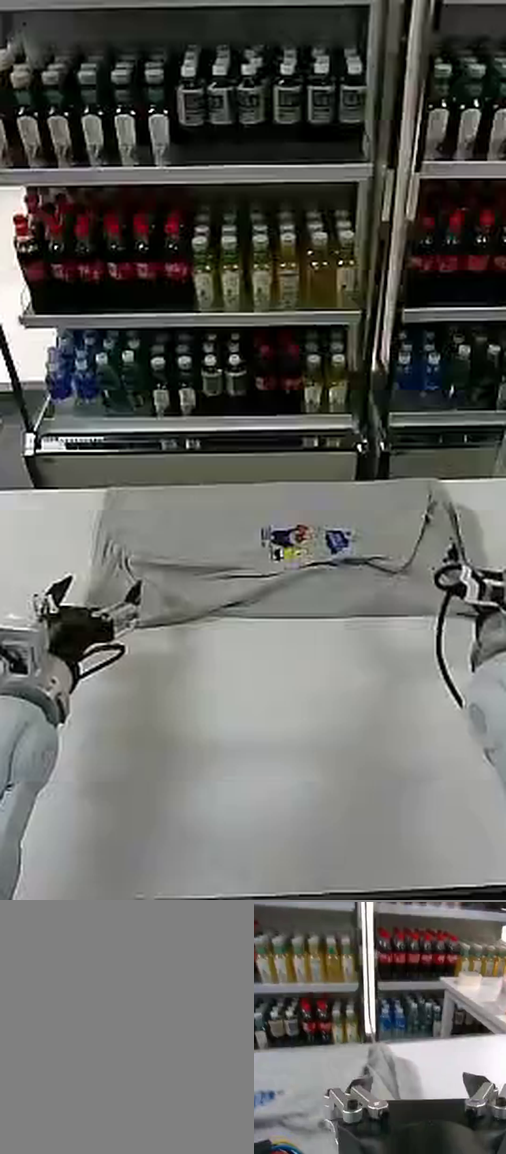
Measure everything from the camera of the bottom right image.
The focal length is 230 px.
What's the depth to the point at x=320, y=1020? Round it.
around 121 centimeters
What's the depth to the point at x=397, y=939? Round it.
around 113 centimeters
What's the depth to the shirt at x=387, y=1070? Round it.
around 38 centimeters
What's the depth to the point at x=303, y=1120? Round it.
around 29 centimeters
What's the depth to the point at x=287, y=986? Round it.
around 111 centimeters
